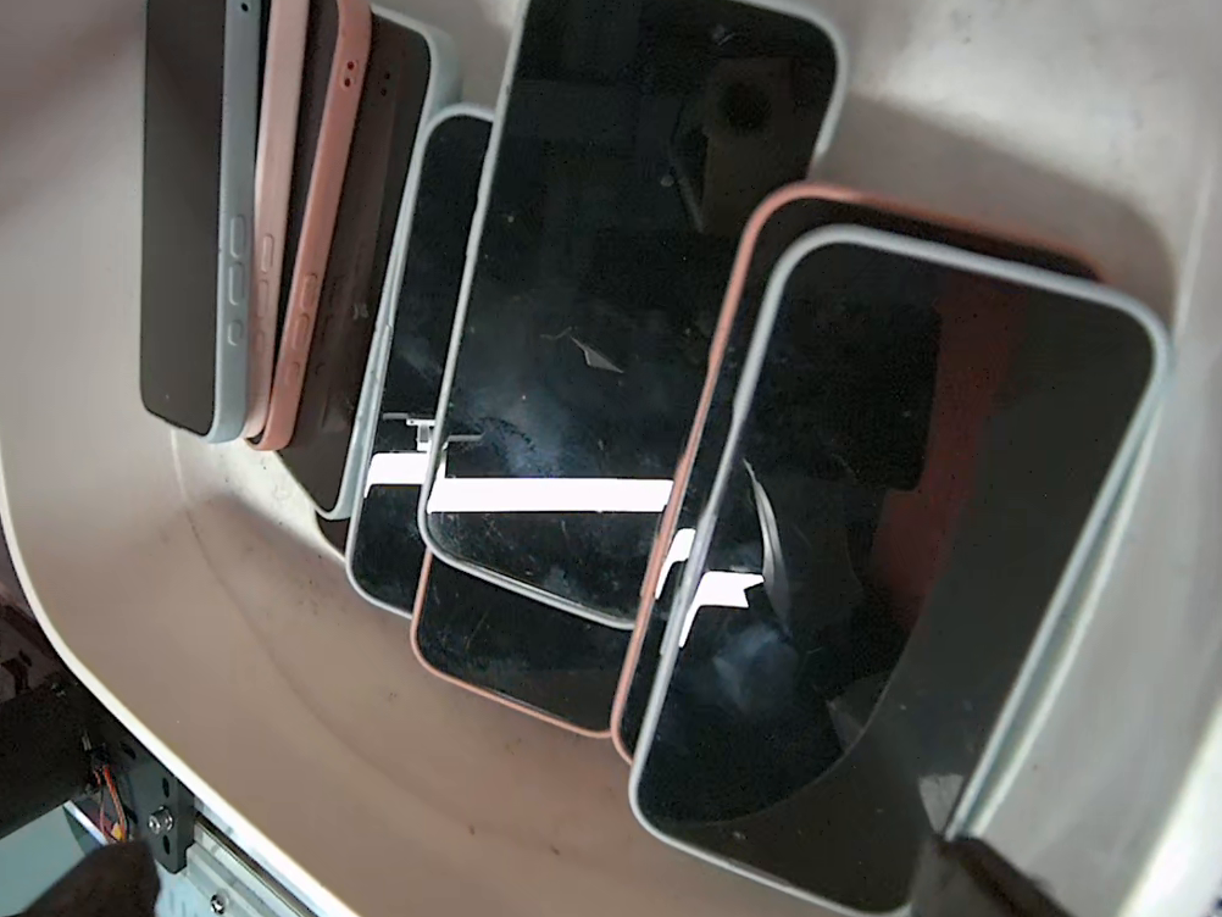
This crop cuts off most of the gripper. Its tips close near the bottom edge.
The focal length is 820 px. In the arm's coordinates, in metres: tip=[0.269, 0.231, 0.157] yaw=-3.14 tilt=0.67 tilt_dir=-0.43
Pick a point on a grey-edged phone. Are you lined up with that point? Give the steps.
Grey-edged phone: pixel (201, 10)
Spot straight below the gripper: (826, 581)
Offset right in the image ≈ -0.205 m
Offset up in the image ≈ 0.137 m
Image right, in the arm's axes = (cos(yaw), sin(yaw)) = (cos(-3.14), sin(-3.14)) = (-1.000, -0.002)
Image up, in the arm's axes = (-sin(yaw), cos(yaw)) = (0.002, -1.000)
Move = offset right × image right + offset up × image up = -0.205 × (-1.000, -0.002) + 0.137 × (0.002, -1.000) = (0.205, -0.137) m
Goal = tip + move = (0.269, 0.231) + (0.205, -0.137) = (0.474, 0.094) m
Distance to move = √(0.205² + (-0.137)²) = 0.247 m
Lined up (within 0.02 m)? 0.247 ≥ 0.02, so no
